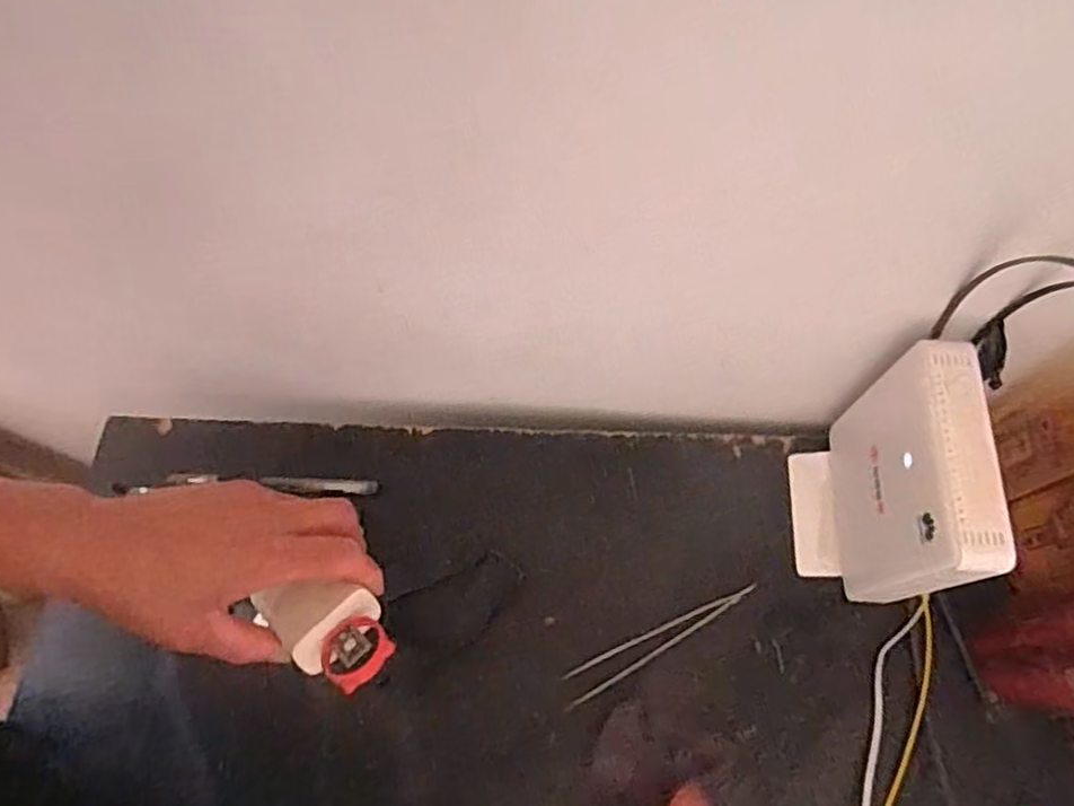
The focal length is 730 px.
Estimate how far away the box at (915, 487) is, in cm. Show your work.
Opposite edges: (915, 344), (913, 598)
True size across the line of sight ≈ 15.1 cm
Size in the image = √((915 − 913)² + (598 − 344)²) = 254 px
Distance from the camera = focal length × true size ÷ size in the image = 730 × 15.1 ÷ 254 = 43.4 cm
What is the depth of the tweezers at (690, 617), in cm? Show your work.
Opposite edges: (568, 708), (757, 584)
True size across the line of sight ≈ 14.8 cm
Size in the image = √((757 − 568)² + (708 − 584)²) = 226 px
Distance from the camera = focal length × true size ÷ size in the image = 730 × 14.8 ÷ 226 = 47.8 cm
